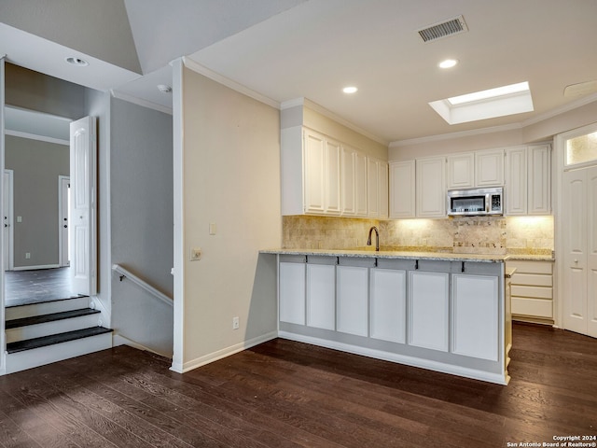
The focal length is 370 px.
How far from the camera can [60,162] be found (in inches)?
311

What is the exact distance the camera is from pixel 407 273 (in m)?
3.46

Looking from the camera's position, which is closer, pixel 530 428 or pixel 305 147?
pixel 530 428

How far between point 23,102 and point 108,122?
986mm

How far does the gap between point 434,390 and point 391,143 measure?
4.35m

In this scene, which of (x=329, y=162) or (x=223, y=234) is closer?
(x=223, y=234)

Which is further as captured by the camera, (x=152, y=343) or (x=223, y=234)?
(x=152, y=343)

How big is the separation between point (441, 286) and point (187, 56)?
3000mm

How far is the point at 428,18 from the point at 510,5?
1.68ft

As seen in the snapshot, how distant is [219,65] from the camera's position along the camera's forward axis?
342 cm

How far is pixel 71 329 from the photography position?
3.90m

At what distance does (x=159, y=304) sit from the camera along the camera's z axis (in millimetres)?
4484

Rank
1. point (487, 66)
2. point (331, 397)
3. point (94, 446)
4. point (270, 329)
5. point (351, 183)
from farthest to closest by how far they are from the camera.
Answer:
point (351, 183) > point (270, 329) > point (487, 66) > point (331, 397) > point (94, 446)

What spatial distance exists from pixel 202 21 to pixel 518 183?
4643mm

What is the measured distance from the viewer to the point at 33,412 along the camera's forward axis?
8.35ft

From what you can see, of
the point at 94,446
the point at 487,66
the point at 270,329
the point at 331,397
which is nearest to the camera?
the point at 94,446

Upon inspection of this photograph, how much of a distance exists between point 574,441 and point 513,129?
432 cm

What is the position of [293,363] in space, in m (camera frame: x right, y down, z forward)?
(-0.05, 1.30, 3.48)

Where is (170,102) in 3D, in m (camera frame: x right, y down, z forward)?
(-1.52, -1.44, 4.41)

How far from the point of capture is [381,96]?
4.14 meters

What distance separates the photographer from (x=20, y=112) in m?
6.00

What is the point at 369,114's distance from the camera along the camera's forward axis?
15.6 ft

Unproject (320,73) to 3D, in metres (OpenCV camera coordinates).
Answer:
(0.21, -1.44, 3.55)
